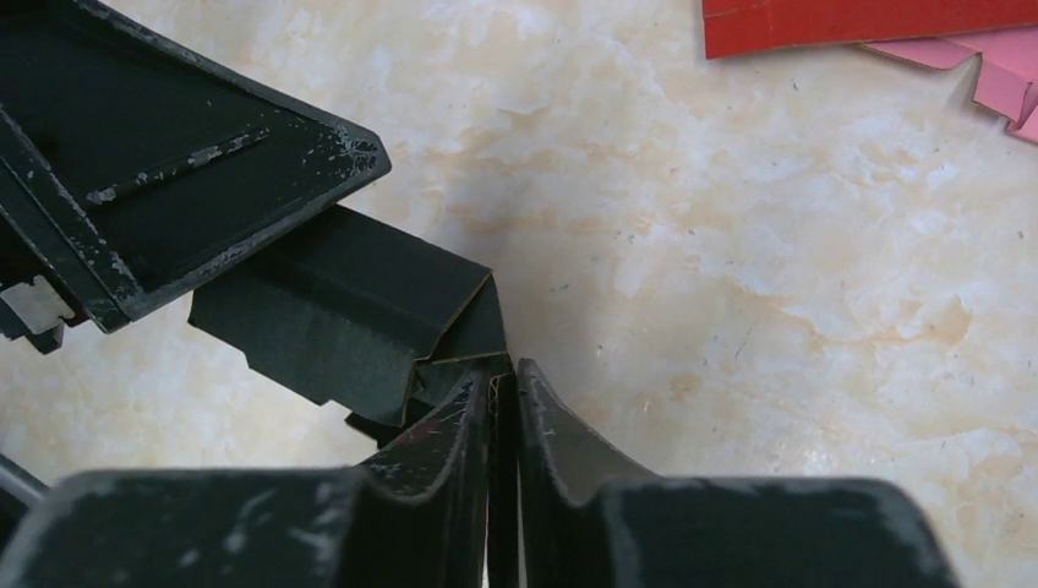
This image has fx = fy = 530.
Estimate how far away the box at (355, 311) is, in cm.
14.4
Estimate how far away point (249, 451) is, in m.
0.290
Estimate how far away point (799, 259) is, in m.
0.238
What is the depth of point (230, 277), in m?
0.140
